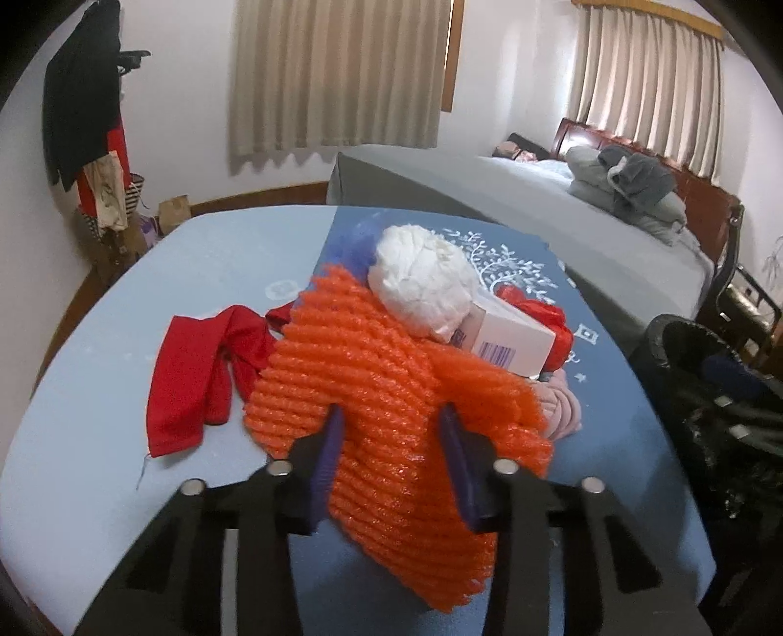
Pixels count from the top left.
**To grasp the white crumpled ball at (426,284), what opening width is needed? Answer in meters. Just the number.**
0.047

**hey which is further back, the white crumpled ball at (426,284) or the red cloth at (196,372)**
red cloth

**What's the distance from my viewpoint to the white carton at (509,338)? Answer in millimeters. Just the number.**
137

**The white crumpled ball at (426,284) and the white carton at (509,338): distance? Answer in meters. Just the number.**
0.052

